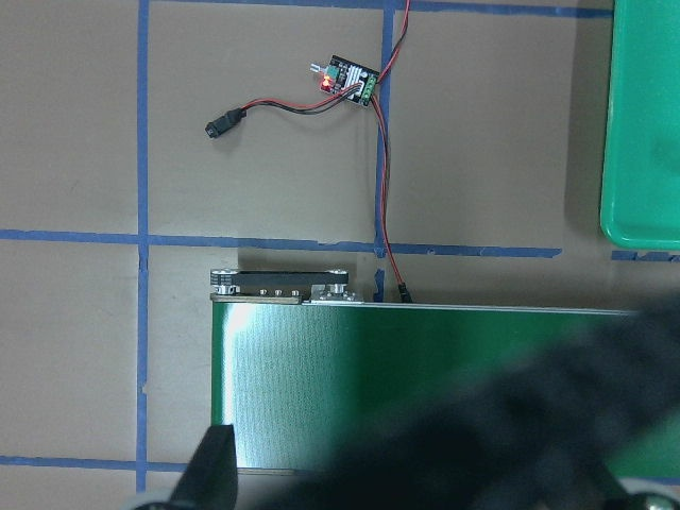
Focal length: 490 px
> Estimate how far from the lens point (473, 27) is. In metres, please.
0.485m
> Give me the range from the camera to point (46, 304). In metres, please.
0.505m
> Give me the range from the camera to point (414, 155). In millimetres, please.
495mm
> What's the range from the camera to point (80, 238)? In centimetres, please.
50.0cm
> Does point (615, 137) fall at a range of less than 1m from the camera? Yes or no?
yes
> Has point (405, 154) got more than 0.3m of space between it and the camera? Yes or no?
yes
